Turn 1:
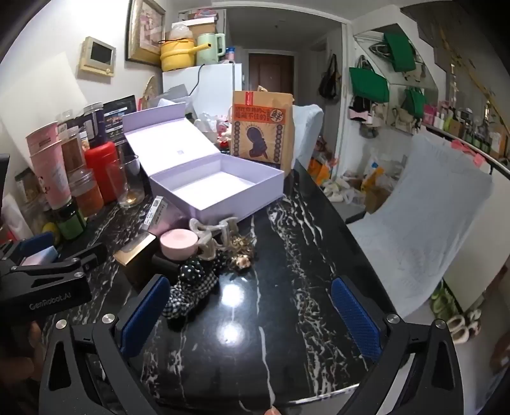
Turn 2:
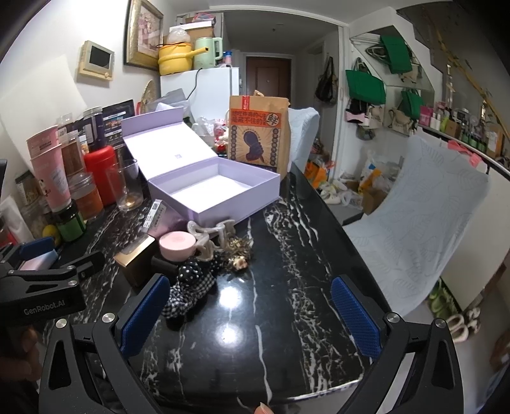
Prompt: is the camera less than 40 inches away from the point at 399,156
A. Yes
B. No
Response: B

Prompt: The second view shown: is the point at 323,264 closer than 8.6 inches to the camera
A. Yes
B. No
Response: B

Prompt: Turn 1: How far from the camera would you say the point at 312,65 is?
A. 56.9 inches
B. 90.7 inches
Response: B

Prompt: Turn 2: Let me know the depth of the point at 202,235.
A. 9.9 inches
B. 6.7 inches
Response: A

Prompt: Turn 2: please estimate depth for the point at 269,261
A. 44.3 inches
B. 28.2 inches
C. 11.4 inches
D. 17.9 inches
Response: C

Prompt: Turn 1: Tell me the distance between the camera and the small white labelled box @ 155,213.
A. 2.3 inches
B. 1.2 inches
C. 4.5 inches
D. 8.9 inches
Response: D

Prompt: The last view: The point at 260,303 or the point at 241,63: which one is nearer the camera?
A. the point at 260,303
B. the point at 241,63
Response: A

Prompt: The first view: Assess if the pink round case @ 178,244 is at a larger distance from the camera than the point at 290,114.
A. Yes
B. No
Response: B

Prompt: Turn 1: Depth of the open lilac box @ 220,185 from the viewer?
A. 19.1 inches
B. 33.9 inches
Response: A

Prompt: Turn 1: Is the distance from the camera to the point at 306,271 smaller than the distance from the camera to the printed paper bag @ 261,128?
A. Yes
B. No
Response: A

